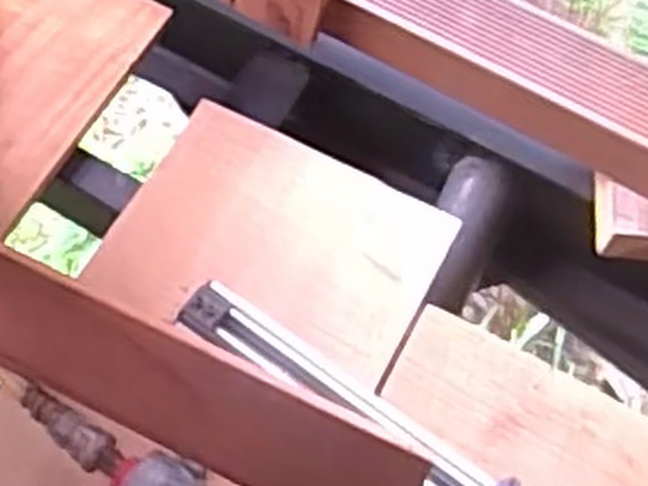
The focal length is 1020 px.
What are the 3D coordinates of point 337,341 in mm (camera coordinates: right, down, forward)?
(7, 60, 642)

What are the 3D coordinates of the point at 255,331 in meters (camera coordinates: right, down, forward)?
(-0.041, 0.052, 0.611)

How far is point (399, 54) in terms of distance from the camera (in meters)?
0.712

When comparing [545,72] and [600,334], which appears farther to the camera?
[600,334]

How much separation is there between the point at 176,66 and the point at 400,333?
38.3 cm

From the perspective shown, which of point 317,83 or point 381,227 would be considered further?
point 317,83

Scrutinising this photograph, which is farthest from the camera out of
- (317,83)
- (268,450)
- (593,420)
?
(317,83)

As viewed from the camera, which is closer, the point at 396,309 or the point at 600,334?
the point at 396,309

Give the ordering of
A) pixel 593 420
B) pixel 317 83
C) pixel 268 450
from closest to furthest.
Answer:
pixel 268 450, pixel 593 420, pixel 317 83

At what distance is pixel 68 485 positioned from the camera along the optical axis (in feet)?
1.869

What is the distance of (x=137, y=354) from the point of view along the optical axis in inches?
21.35

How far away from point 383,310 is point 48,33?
30.8 centimetres

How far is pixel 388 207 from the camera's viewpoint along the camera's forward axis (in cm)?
69.0

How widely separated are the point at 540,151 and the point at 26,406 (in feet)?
1.263

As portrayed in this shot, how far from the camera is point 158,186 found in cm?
66.8

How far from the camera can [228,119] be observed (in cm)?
69.6

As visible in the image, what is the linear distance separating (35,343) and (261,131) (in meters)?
0.225

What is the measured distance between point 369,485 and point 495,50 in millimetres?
310

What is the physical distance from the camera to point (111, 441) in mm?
561

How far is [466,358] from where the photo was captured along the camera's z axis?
65.0cm

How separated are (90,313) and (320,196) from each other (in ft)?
0.654

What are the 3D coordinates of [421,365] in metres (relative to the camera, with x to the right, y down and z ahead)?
(0.058, 0.073, 0.641)

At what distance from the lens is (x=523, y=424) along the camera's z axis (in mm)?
636
